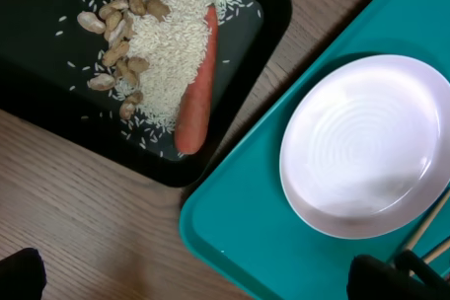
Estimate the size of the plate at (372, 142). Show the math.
Actual size ≈ 19.2 cm
Opposite edges: (300, 217), (443, 75)
Size in the image = sqrt((443 - 300)^2 + (217 - 75)^2) = 202 px
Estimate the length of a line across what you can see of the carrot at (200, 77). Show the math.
Actual size ≈ 12.7 cm
Opposite edges: (186, 154), (214, 8)
Size in the image = sqrt((214 - 186)^2 + (154 - 8)^2) = 149 px
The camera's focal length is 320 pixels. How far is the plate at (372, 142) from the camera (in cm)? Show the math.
Depth = focal length * actual size / size in the image = 320 * 19.2 / 202 = 30.4 cm
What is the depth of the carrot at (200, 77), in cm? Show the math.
Depth = focal length * actual size / size in the image = 320 * 12.7 / 149 = 27.3 cm
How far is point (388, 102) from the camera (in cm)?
31.4
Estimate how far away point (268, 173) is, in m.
0.33
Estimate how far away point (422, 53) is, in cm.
30.5
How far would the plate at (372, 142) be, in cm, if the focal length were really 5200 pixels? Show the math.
Depth = focal length * actual size / size in the image = 5200 * 19.2 / 202 = 494.3 cm
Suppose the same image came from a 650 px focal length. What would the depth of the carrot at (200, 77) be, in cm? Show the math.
Depth = focal length * actual size / size in the image = 650 * 12.7 / 149 = 55.4 cm
